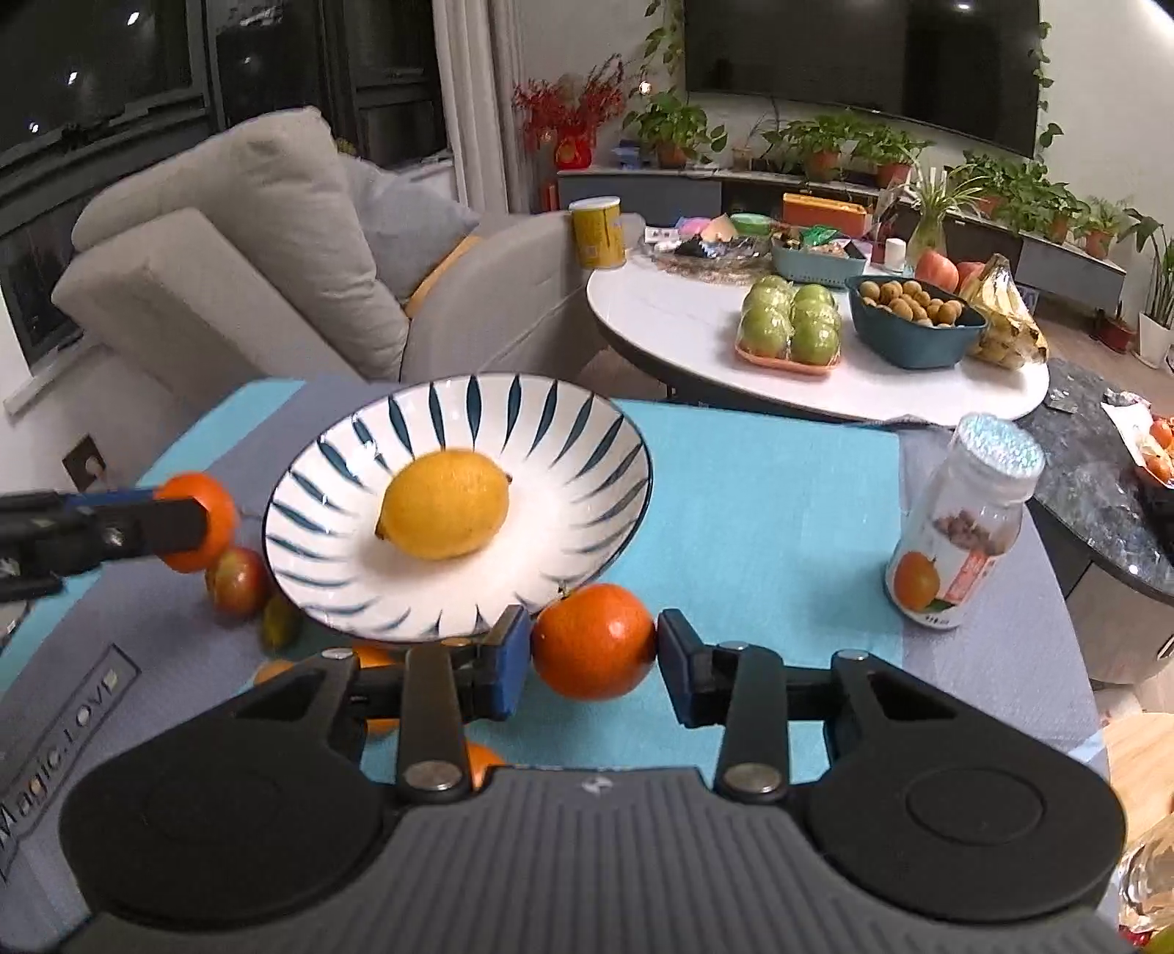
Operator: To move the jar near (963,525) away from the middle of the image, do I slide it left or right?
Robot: right
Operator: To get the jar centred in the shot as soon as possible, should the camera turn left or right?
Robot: right
